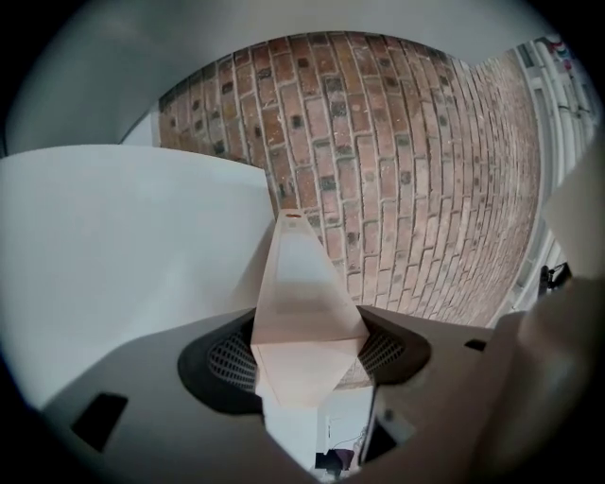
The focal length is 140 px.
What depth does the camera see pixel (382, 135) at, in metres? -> 0.313 m.
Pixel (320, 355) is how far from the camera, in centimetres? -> 5.9 cm.
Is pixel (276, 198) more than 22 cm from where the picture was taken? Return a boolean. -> True
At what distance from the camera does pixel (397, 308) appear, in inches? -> 21.8 in.
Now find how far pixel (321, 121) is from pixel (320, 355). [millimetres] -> 451 mm.
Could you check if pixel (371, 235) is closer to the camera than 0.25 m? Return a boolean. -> False
